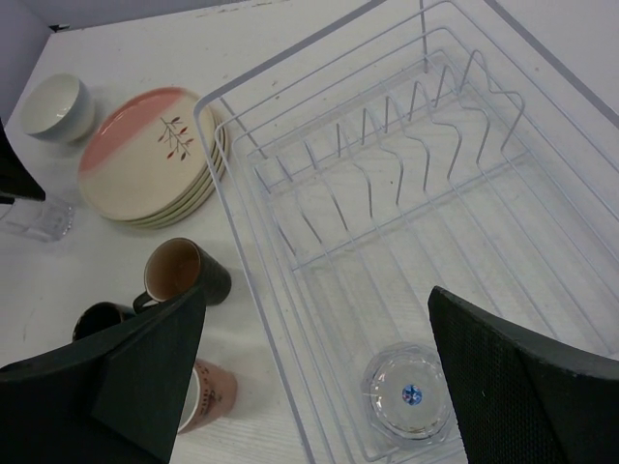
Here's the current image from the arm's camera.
the brown cup at (179, 265) camera range = 42 centimetres.
finger-to-dish rack at (398, 171) gap = 31 centimetres.
left or right from the jaws to the brown cup at (179, 265) = Left.
